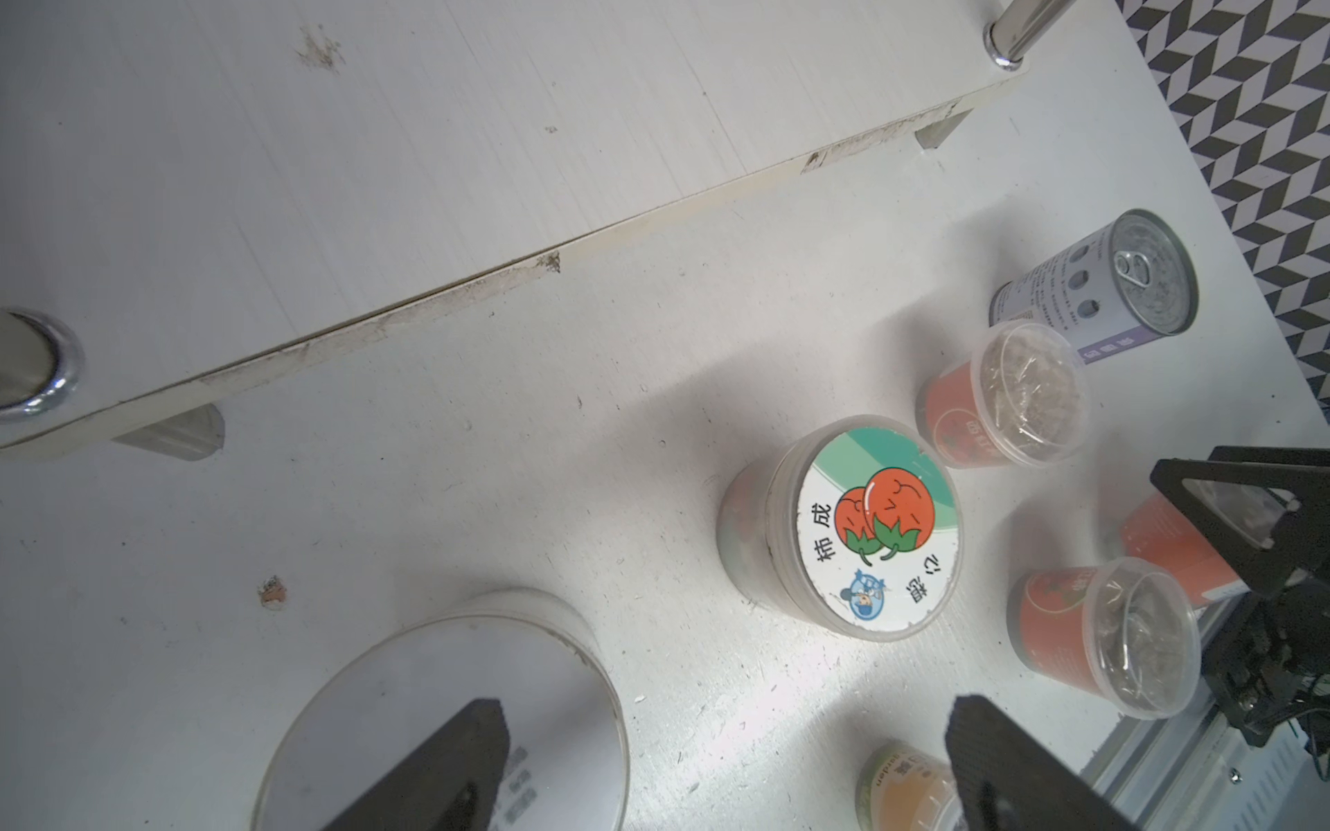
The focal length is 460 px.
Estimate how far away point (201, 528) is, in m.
0.188
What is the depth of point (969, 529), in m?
0.306
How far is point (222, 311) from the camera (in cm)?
14.7
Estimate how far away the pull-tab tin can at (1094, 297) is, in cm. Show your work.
True size ≈ 6.8 cm
Endpoints: (1065, 249), (1125, 349)
Size in pixels = √((1125 - 1065)² + (349 - 249)²) = 117 px
Depth = focal length × true size / size in pixels = 460 × 6.8 / 117 = 26.7 cm
